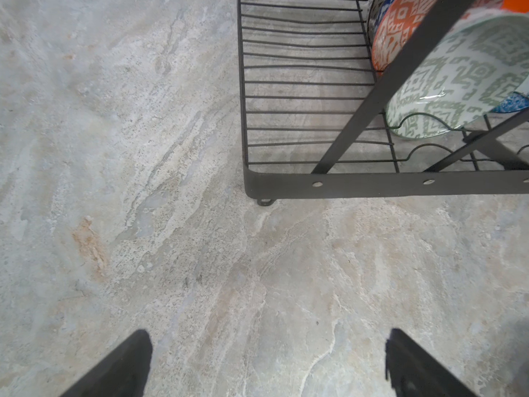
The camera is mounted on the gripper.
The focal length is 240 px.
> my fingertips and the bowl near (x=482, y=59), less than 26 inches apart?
yes
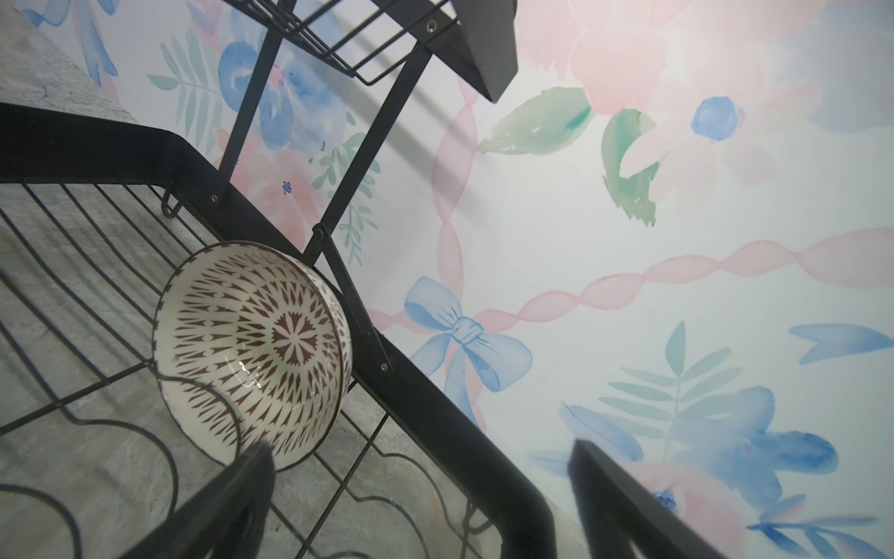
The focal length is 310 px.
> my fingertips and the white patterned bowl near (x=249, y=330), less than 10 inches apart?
yes
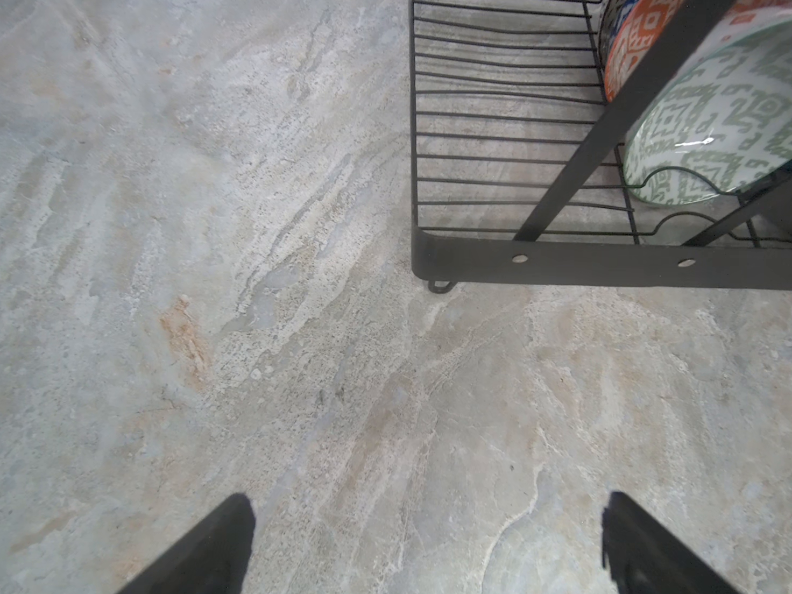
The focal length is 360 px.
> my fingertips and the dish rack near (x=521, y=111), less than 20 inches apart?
yes
